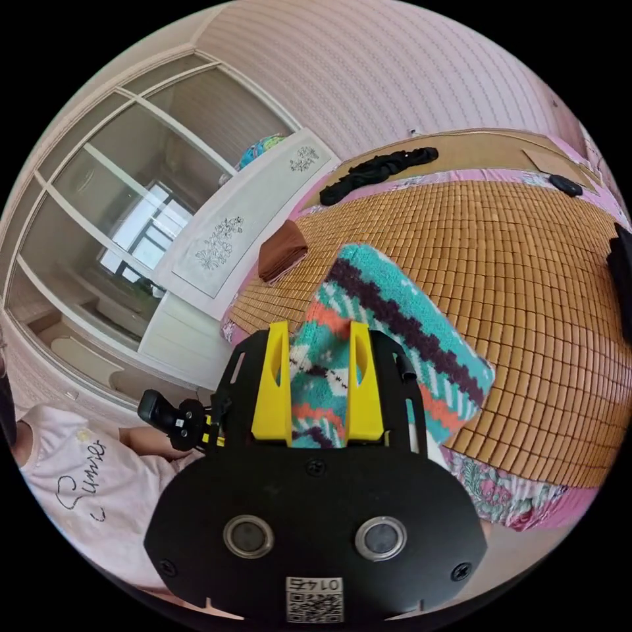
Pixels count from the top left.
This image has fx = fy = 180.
black garment position in the image: (378, 167)
line length the spot at (184, 335) to the spot at (326, 164): 1.872 meters.
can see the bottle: False.
